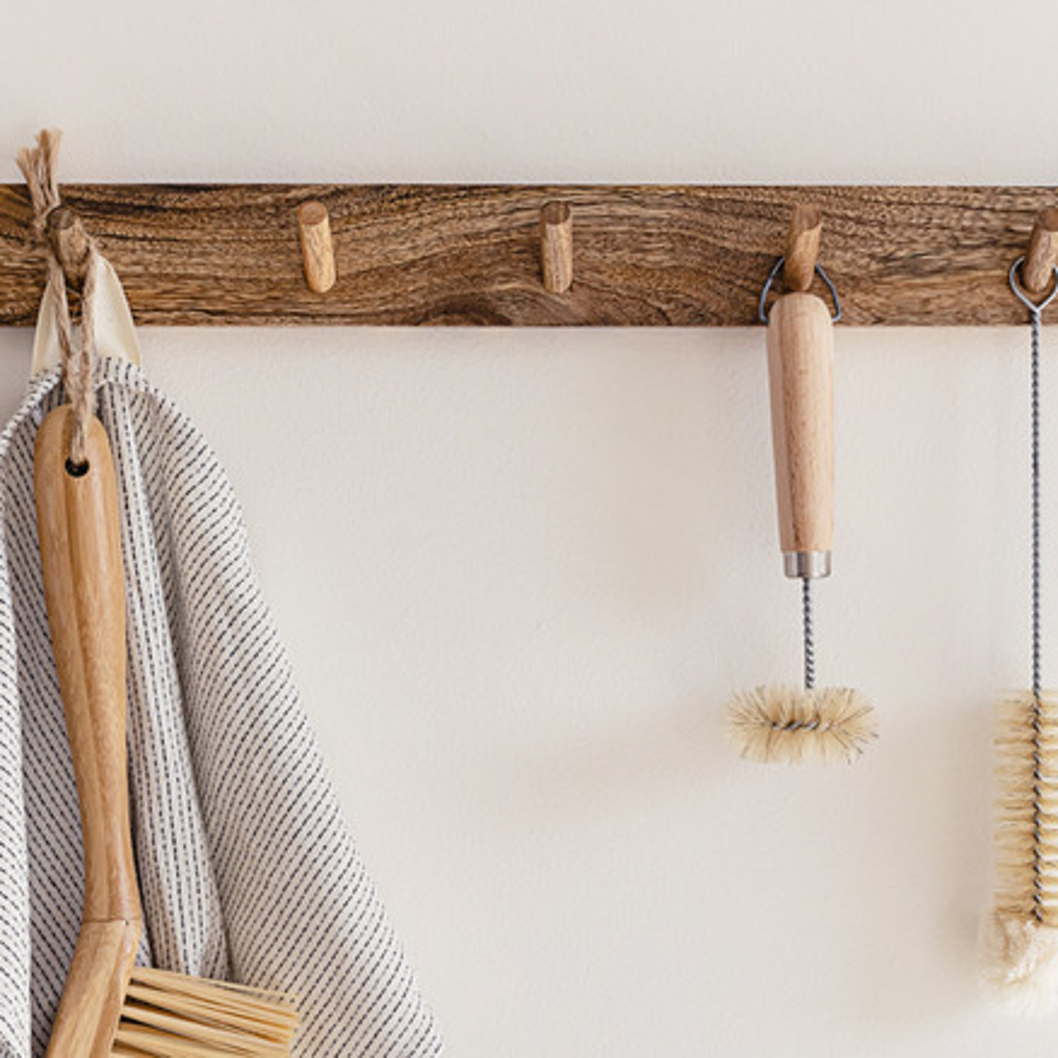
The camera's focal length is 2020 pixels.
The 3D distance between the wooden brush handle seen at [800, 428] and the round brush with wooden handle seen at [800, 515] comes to 3cm.
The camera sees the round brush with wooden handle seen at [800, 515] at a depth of 80cm.
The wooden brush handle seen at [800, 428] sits 80cm from the camera.
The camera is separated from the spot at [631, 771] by 86cm.
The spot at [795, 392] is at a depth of 80cm.
